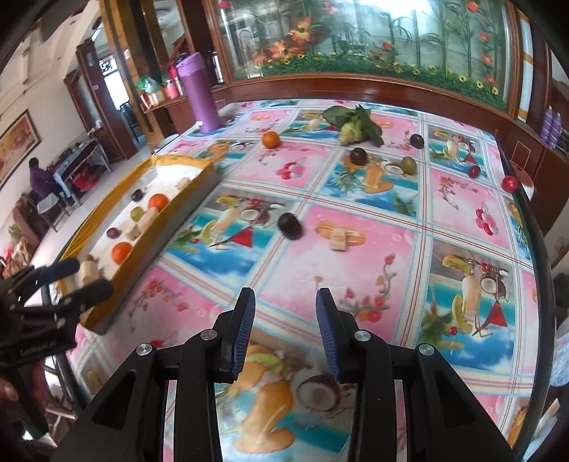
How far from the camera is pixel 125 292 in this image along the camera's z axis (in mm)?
203

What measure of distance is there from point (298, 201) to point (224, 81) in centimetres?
147.8

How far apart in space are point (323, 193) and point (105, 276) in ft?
1.08

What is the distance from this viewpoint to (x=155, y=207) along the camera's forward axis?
0.26 metres

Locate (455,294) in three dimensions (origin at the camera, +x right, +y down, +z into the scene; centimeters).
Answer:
(16.0, 5.3, 15.1)

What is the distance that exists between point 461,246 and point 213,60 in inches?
69.35

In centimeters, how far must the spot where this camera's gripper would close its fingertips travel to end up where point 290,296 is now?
5.9

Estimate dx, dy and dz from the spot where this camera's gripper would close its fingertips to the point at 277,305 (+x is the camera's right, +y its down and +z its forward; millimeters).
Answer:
(-5, 22, 53)

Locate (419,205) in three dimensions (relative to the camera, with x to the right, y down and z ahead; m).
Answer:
(0.166, -0.038, 0.226)

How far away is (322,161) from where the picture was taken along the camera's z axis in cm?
31.1

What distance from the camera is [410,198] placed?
235mm

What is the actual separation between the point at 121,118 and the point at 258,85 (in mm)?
3119

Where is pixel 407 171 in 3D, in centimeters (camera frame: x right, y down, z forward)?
(17.6, -9.3, 26.2)

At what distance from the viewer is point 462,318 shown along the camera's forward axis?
13.5cm

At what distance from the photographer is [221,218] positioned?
266mm

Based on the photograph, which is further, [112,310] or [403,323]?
[112,310]

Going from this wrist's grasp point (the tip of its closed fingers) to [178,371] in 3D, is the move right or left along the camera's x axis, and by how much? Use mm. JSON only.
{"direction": "left", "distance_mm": 34}

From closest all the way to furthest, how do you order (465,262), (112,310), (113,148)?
(465,262), (112,310), (113,148)

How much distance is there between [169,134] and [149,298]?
7.349 ft

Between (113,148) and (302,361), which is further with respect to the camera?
(113,148)

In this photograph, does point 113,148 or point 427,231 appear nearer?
point 427,231

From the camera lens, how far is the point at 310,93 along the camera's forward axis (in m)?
1.06

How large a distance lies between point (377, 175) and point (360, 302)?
18.4 centimetres

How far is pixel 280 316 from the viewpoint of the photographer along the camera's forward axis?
175 mm

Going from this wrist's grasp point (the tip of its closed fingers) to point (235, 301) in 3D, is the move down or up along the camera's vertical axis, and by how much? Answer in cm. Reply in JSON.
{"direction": "down", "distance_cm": 2.2}

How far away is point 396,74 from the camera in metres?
0.78

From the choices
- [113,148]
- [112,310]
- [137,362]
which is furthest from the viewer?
[113,148]
